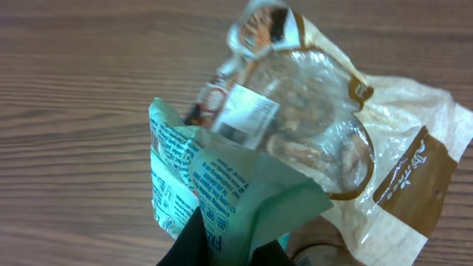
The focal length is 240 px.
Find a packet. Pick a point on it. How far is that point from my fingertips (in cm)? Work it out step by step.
Where the fingertips would meet: at (233, 220), depth ≈ 9.5 cm
Packet: at (372, 132), depth ≈ 18.8 cm
Forward = object depth − fingertip depth = 18.8 − 9.5 = 9.3 cm
Right of the fingertips ≈ 10.9 cm
Down from the fingertips ≈ -3.4 cm
Distance = √(forward² + right² + down²) = √(9.3² + 10.9² + (-3.4)²) = 14.7 cm
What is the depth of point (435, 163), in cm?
18.8
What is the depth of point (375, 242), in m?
0.187
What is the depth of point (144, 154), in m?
0.241
